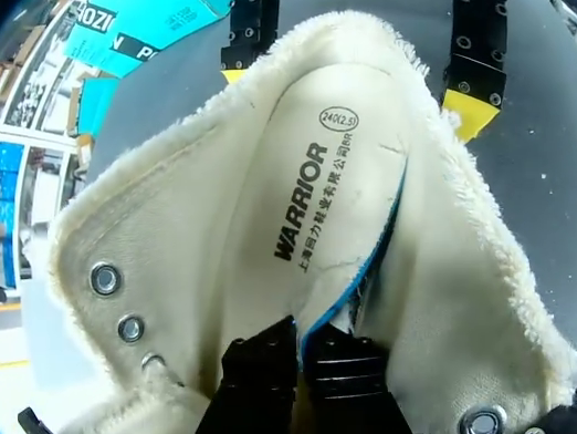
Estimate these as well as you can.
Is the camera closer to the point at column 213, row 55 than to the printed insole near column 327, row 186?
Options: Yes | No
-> No
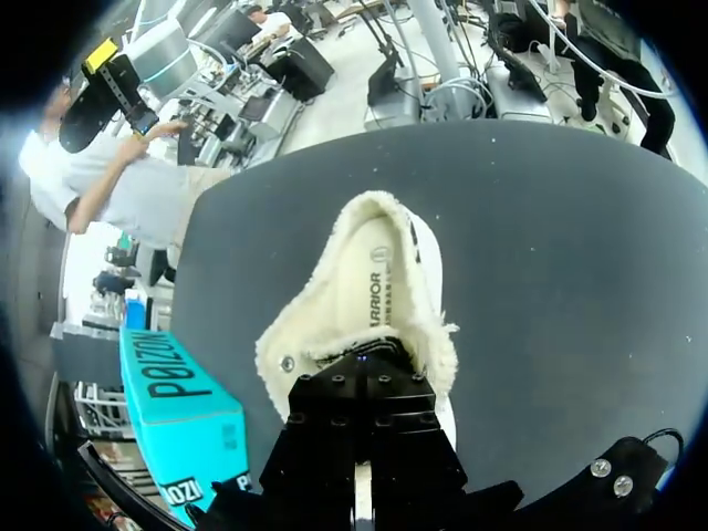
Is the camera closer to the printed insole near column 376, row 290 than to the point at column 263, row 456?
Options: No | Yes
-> Yes
